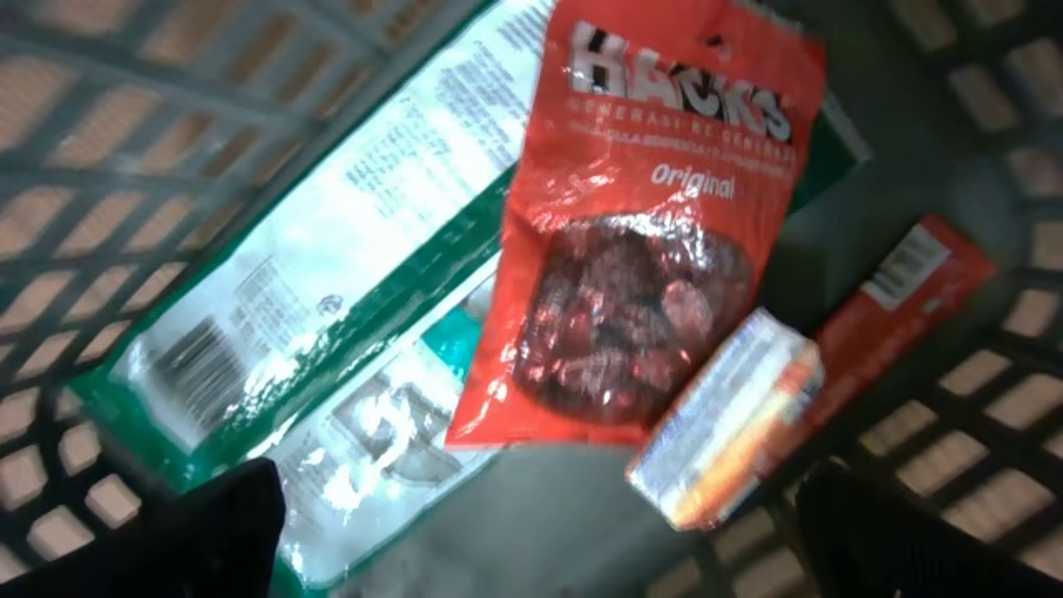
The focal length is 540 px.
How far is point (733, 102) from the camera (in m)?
0.17
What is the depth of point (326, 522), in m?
0.22
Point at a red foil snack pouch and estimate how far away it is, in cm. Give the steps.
Position in the image: (681, 92)
Endpoints: (506, 202), (763, 265)
Apparent span = sqrt((763 - 506)^2 + (265 - 202)^2) = 265 px
Physical span: about 8.8 cm
Depth = focal length * physical span / apparent span = 540 * 8.8 / 265 = 17.9 cm
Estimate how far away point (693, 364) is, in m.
0.19
